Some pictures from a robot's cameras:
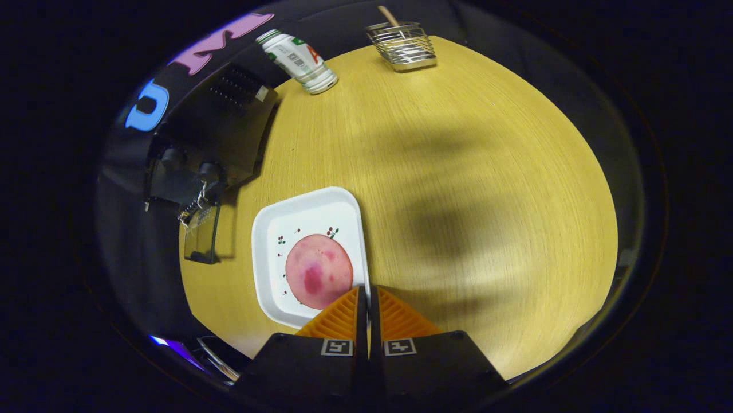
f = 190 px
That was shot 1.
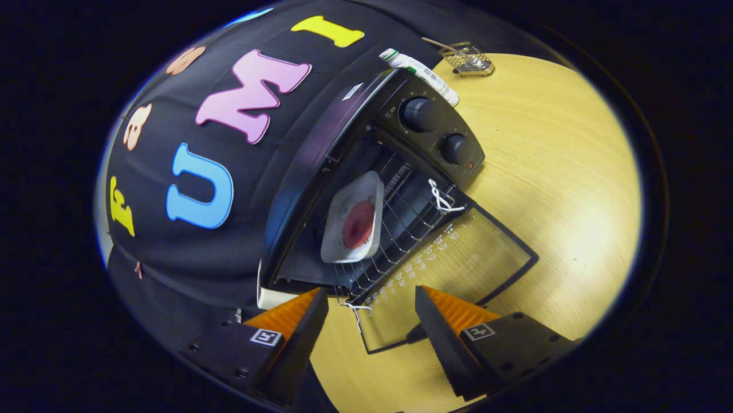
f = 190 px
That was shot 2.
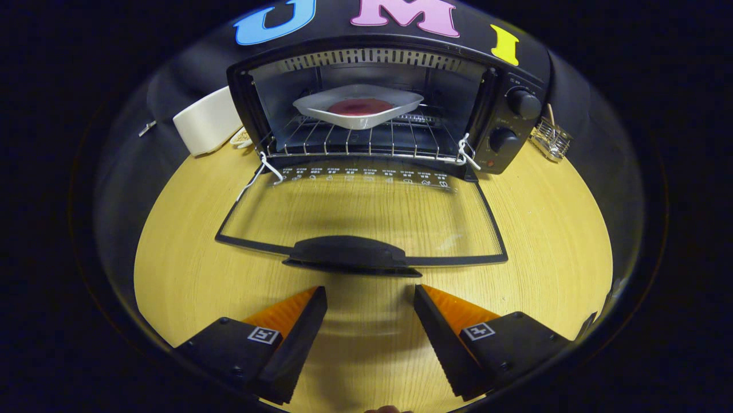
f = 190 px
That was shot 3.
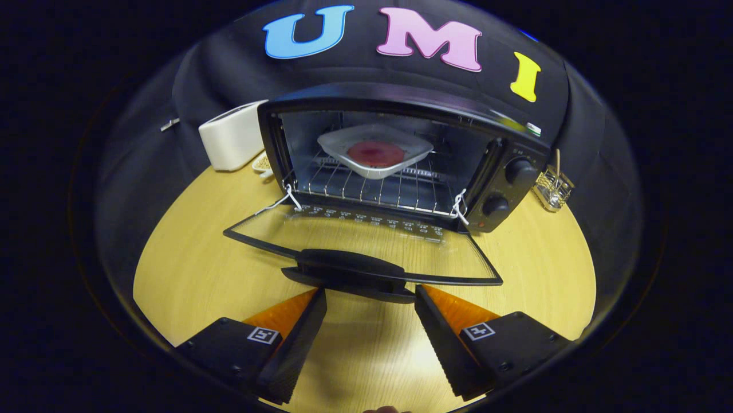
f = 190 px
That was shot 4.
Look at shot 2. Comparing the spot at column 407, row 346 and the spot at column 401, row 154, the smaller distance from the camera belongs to the spot at column 401, row 154.
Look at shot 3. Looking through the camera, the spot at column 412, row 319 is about 12.9 centimeters away.
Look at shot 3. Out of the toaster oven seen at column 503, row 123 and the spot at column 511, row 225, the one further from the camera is the spot at column 511, row 225.
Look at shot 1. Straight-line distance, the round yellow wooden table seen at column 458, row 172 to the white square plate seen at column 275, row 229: 21.7 centimeters.
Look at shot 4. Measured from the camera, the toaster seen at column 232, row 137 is 29.7 centimeters away.
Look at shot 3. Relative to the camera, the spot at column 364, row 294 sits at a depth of 14.3 centimeters.
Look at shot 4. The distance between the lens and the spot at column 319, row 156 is 29.2 centimeters.
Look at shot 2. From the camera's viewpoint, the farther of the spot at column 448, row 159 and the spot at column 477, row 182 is the spot at column 477, row 182.
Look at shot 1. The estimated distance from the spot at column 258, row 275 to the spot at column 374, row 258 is 15.3 centimeters.
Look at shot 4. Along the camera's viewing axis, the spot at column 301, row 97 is 14.4 centimeters out.
